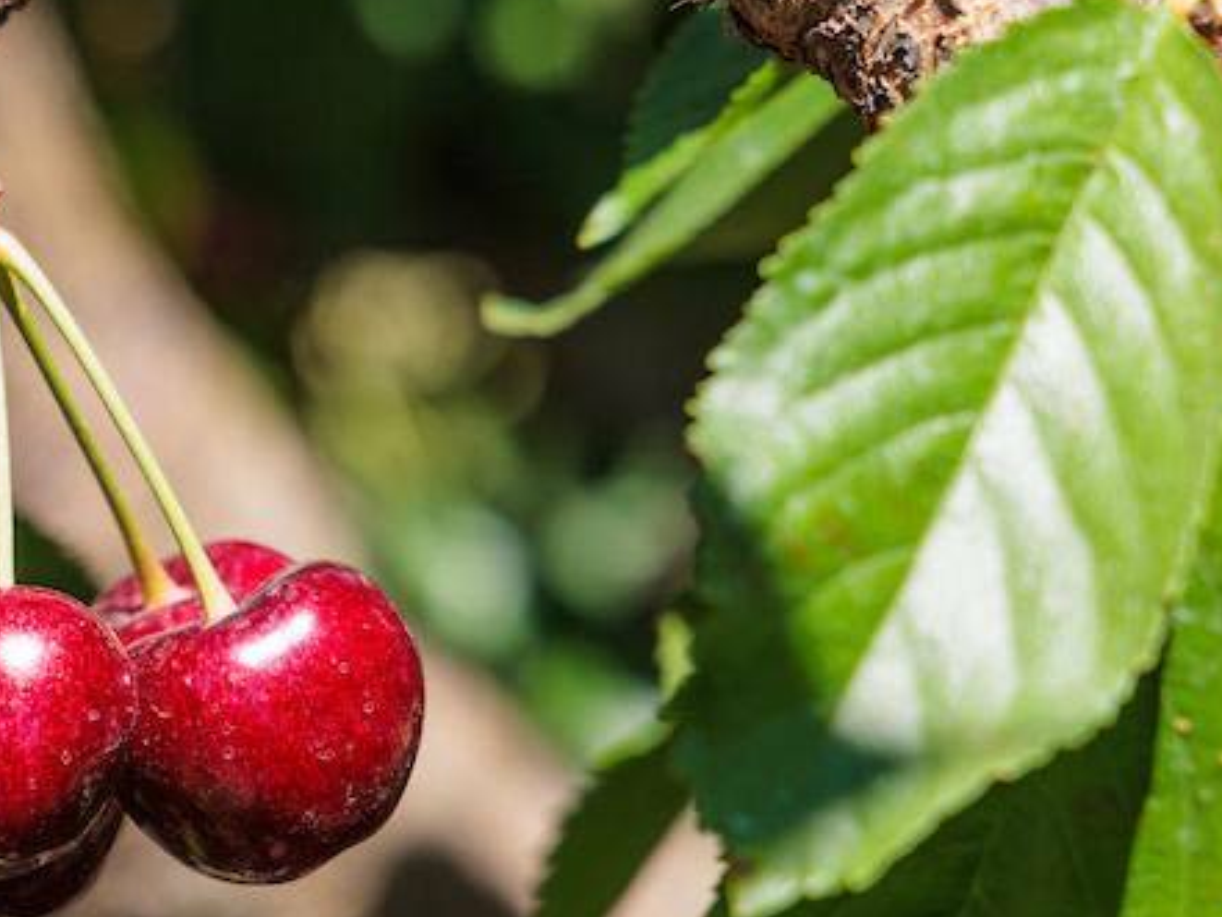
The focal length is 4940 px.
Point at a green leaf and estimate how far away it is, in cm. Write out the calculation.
Position in the image: (960, 450)
Edge pixels: (760, 915), (1145, 9)
Size in the image = √((1145 - 760)² + (915 - 9)²) = 984 px
Physical size ≈ 6.6 cm
Depth = focal length · physical size / size in the image = 4940 · 6.6 / 984 = 33.1 cm
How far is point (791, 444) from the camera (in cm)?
33.1
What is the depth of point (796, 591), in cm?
32.9
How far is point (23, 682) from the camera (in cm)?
37.3
